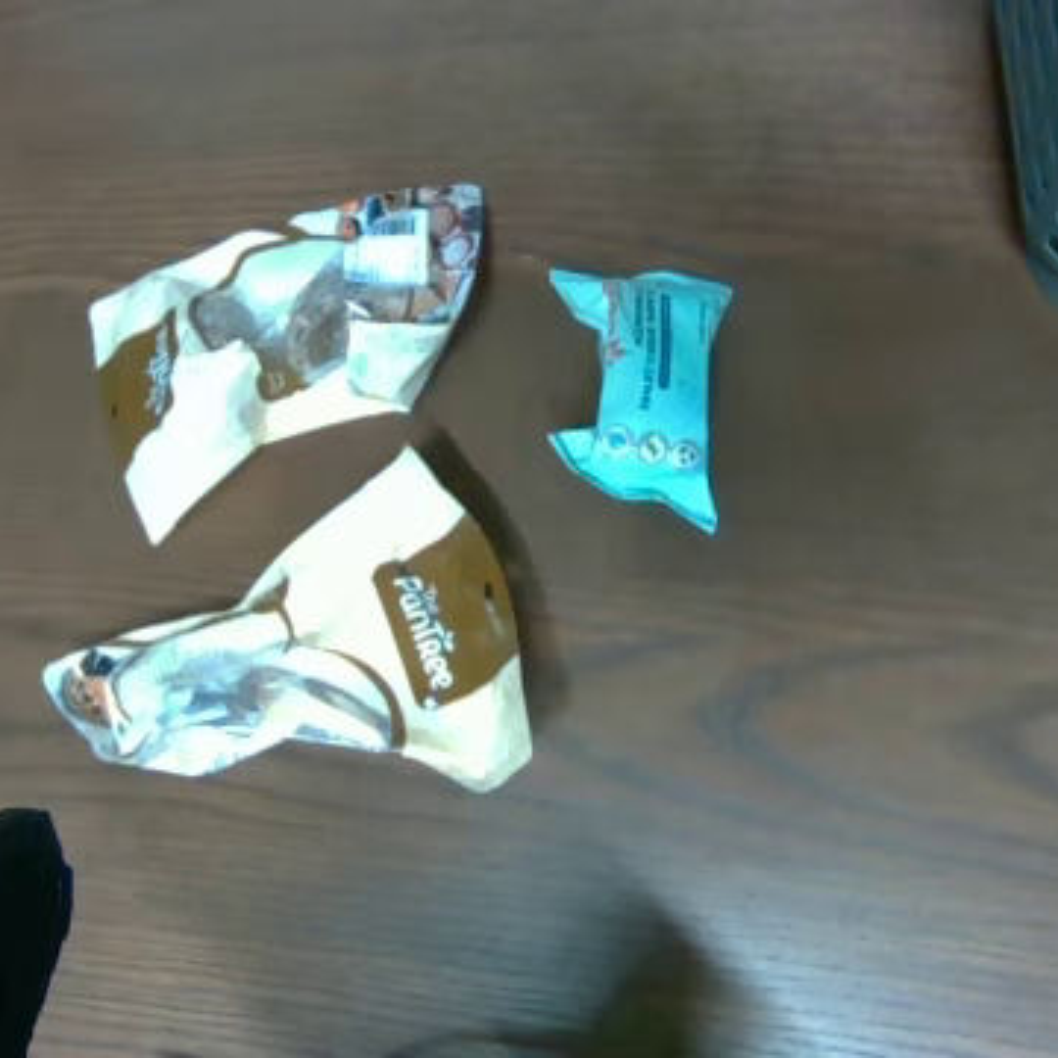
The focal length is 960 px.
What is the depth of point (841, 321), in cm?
44.7
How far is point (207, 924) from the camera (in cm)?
43.5
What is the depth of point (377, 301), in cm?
44.6
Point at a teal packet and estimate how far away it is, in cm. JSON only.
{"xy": [642, 454], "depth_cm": 40.4}
